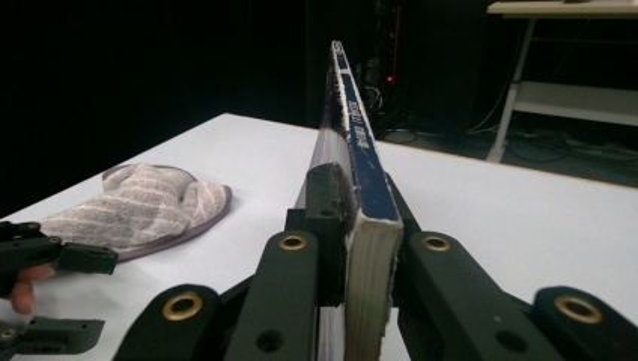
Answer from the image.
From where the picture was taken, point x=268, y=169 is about 17.8 inches away.
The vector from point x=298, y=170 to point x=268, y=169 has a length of 1.7 inches.
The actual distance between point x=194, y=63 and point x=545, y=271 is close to 52.9 inches.
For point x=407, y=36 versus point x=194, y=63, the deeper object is point x=407, y=36.
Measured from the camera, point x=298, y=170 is 17.5 inches away.
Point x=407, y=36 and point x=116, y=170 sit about 68.1 inches from each other.
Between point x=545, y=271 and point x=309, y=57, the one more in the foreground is point x=545, y=271.
